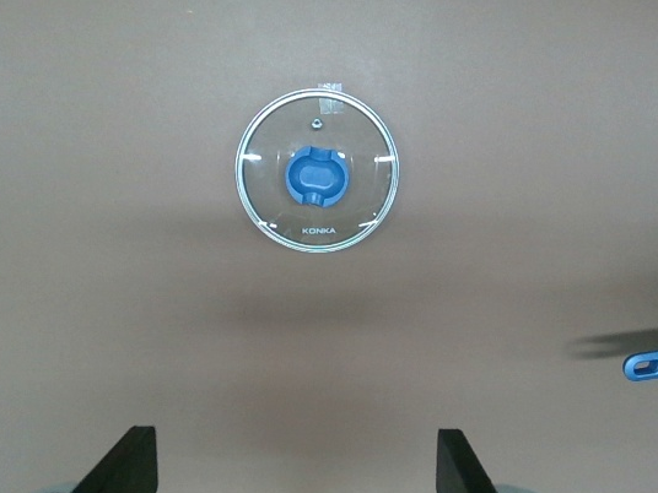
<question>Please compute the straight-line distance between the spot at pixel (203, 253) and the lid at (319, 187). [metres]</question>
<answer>Around 0.150 m.</answer>
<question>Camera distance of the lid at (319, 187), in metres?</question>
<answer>Around 0.484 m.</answer>
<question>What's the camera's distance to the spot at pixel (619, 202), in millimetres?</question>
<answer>Around 529 mm.</answer>
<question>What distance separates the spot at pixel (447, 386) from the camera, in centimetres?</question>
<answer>Around 57.2 cm.</answer>
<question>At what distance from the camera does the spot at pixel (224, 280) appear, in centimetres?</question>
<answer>Around 53.0 cm.</answer>
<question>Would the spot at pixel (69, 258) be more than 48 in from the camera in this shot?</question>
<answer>No.</answer>
